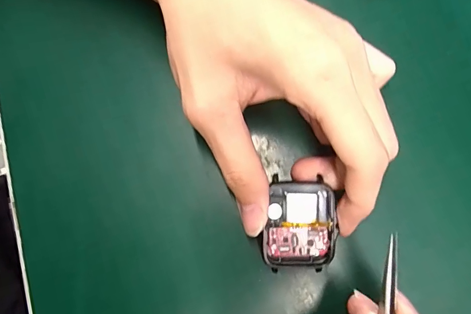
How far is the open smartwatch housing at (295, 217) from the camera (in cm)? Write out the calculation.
Opposite edges: (276, 175), (276, 272)
Actual size ≈ 4.9 cm
Apparent size = 272 - 175 = 97 px
Focal length ≈ 360 px
Distance = focal length · actual size / apparent size = 360 · 4.9 / 97 = 18.2 cm
